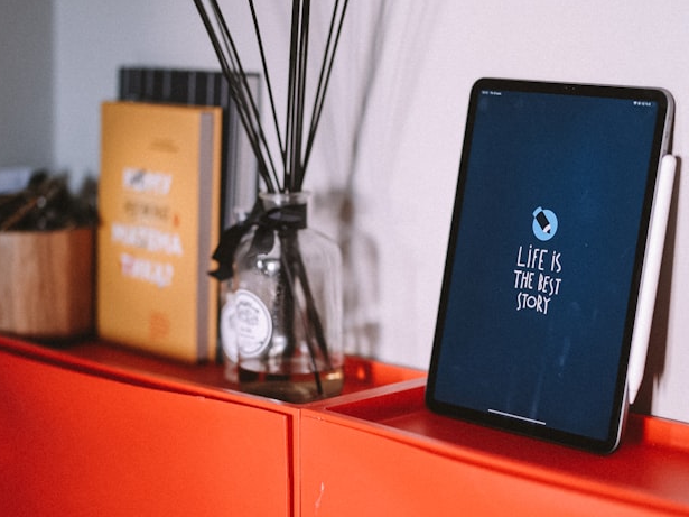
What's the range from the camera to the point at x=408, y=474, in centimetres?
87.9 centimetres
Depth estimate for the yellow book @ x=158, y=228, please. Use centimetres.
112.9 centimetres
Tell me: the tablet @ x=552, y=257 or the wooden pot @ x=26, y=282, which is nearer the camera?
the tablet
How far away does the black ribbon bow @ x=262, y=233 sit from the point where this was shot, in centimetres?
101.9 centimetres
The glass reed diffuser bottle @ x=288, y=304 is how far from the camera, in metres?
1.022 metres
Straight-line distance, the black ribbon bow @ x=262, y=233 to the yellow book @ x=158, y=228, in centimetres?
14.6 centimetres
